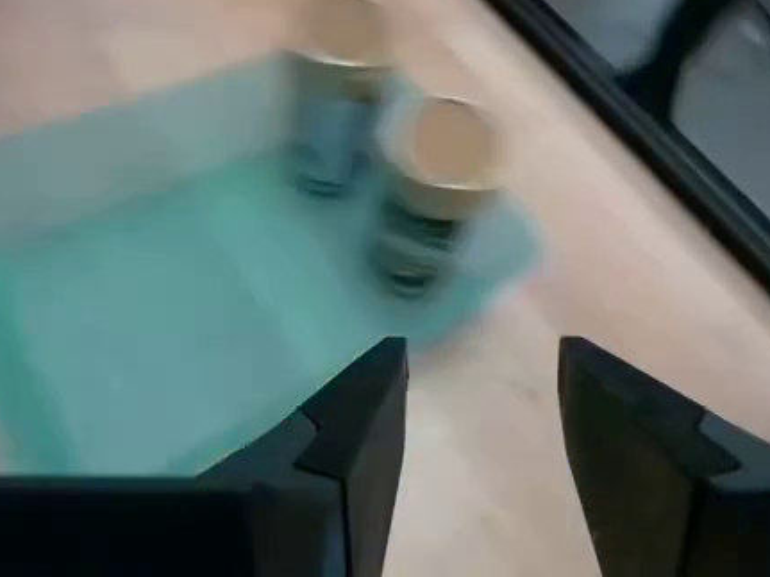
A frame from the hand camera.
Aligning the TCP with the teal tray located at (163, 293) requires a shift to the left.
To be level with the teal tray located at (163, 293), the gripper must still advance 19.7 cm.
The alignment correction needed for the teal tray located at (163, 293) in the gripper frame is 15.8 cm to the left and 7.5 cm down.
